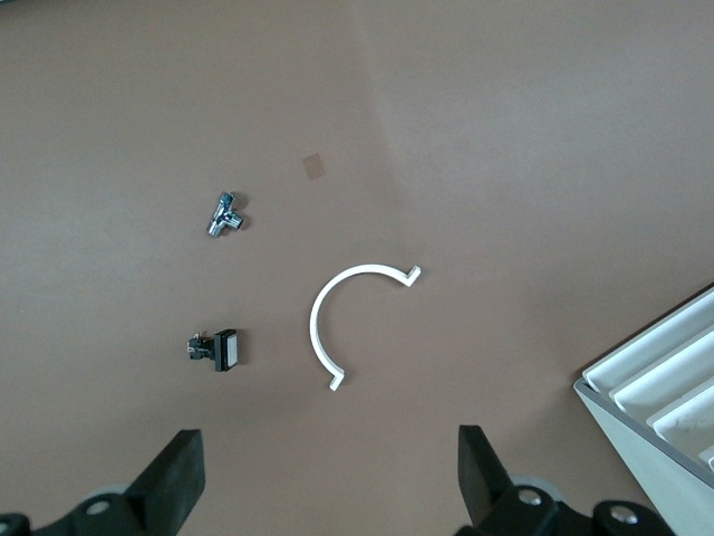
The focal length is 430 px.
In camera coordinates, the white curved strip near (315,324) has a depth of 57.1 cm.
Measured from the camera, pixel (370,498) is 61.2 cm away.
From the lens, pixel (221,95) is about 55.8 cm away.
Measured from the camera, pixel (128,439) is 60.2 cm away.
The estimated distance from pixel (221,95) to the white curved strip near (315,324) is 32.2 cm.
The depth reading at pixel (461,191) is 57.1 cm.
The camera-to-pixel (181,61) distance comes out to 55.3 cm.
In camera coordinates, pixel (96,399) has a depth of 59.7 cm.
